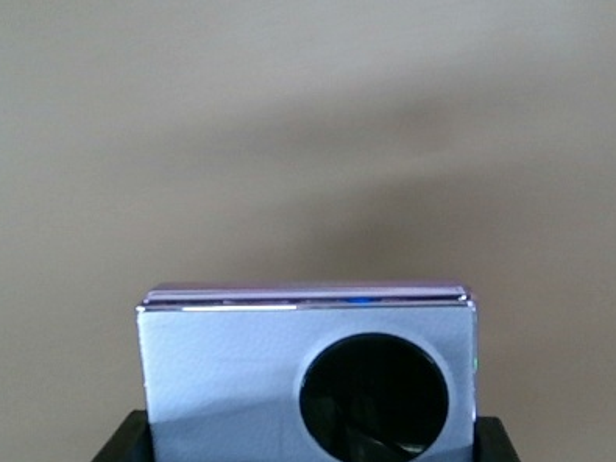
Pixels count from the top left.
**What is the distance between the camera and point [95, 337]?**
Approximately 15.5 inches.

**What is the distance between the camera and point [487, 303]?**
Approximately 14.0 inches.

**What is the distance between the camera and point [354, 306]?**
Approximately 5.1 inches.

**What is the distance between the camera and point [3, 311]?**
Approximately 15.6 inches.

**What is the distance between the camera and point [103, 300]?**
Approximately 15.2 inches.

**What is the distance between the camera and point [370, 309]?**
Approximately 5.0 inches.

